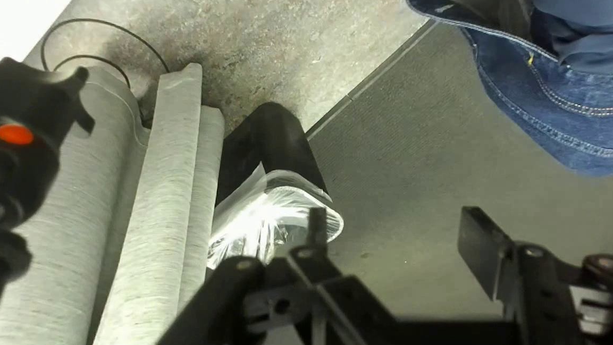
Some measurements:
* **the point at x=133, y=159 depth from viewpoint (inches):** 46.3
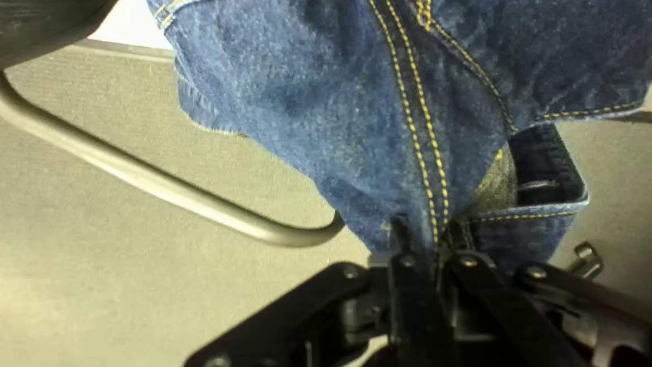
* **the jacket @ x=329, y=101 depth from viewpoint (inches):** 5.9
